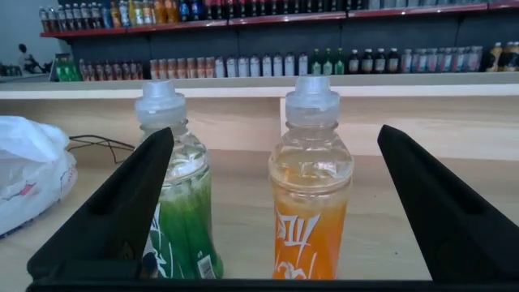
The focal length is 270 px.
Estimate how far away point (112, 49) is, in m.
2.170
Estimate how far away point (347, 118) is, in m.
0.567
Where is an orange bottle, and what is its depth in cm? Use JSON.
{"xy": [310, 195], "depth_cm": 18.1}
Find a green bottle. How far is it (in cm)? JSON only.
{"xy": [174, 202], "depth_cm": 21.9}
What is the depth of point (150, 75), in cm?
219.9
